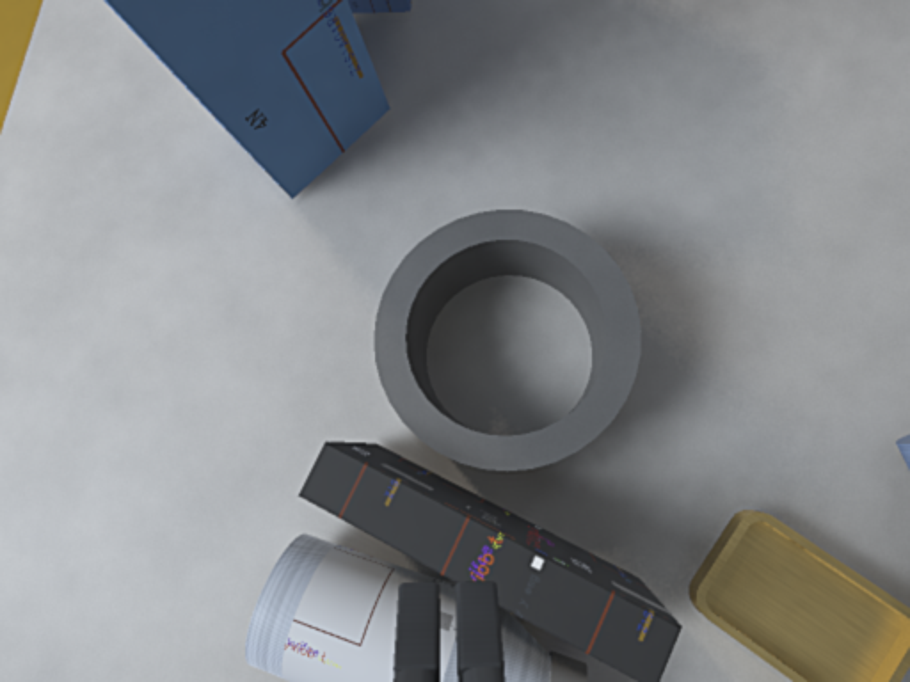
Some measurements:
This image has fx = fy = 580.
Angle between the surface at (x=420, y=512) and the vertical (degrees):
90 deg
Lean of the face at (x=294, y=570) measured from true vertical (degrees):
48 deg
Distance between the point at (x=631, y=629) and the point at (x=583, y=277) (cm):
12.1 centimeters
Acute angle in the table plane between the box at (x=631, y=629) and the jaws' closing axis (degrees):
27 deg
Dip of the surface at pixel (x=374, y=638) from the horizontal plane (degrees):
15 deg
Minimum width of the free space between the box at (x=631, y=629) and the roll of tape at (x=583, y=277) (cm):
1.2 centimeters
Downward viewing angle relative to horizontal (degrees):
77 deg
